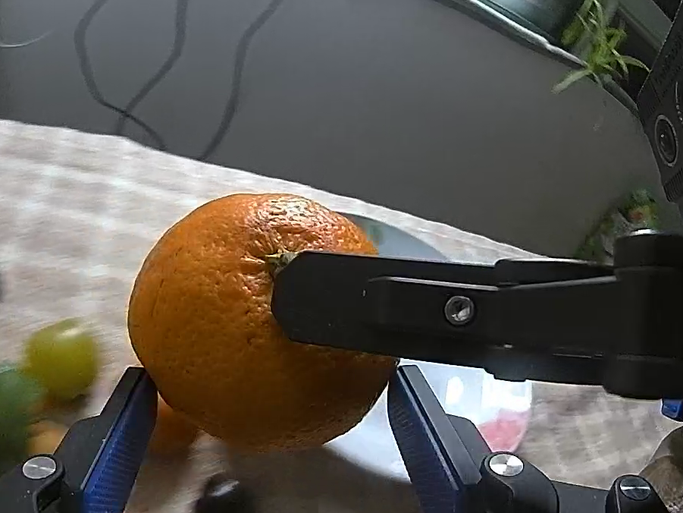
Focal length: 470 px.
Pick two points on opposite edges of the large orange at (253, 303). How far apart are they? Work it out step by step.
True size: about 6.4 cm
Opposite edges: (235, 195), (278, 447)
Size in pixels = sqrt((278 - 235)^2 + (447 - 195)^2) = 256 px
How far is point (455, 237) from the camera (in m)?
0.397
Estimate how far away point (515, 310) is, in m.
0.065
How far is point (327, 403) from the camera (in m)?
0.101
